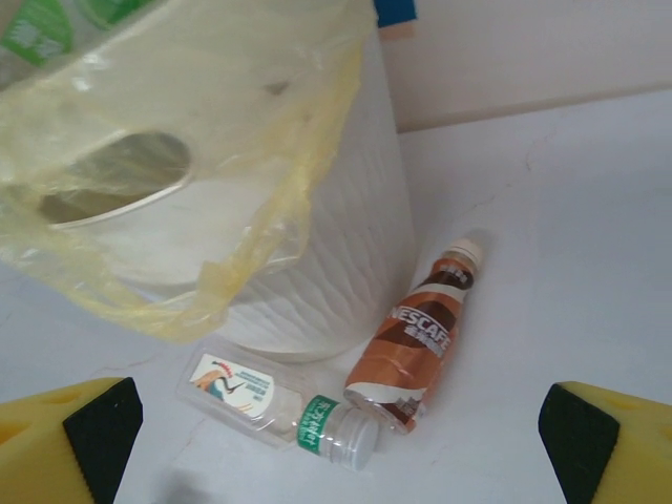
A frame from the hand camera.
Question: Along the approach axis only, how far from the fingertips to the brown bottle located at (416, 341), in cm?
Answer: 16.4 centimeters.

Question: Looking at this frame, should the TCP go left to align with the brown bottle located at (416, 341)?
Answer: Nope.

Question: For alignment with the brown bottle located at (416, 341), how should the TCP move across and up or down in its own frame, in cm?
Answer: 5.5 centimeters right / 11.6 centimeters down.

